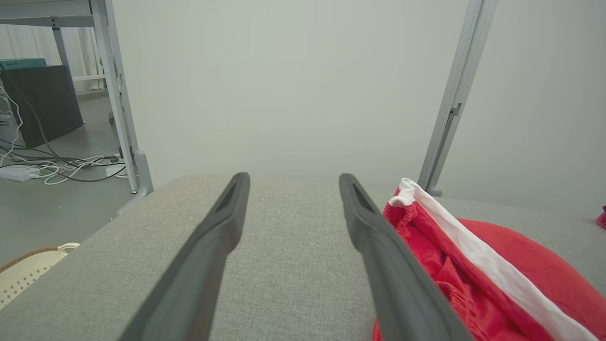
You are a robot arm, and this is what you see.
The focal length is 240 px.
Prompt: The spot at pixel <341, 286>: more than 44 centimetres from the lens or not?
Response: nope

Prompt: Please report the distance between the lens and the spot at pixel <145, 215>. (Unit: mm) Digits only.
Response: 361

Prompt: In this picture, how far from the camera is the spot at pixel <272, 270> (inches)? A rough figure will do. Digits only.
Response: 10

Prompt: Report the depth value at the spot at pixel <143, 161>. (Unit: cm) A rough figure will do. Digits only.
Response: 88

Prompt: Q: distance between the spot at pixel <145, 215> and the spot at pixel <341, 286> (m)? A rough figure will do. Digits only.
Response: 0.31

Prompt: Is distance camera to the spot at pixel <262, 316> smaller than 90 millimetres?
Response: nope

